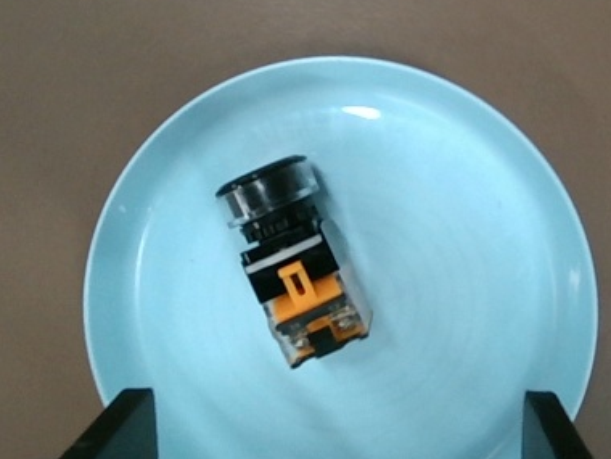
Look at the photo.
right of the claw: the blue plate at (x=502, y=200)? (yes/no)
Yes.
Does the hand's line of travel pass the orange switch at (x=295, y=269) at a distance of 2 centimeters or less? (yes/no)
No.
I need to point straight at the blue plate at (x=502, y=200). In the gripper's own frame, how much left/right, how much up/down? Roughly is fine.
Right: 6 centimeters, then up: 5 centimeters.
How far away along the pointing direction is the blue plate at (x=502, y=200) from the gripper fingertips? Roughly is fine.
7 centimeters.
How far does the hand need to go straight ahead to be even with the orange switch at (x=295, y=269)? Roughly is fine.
5 centimeters.
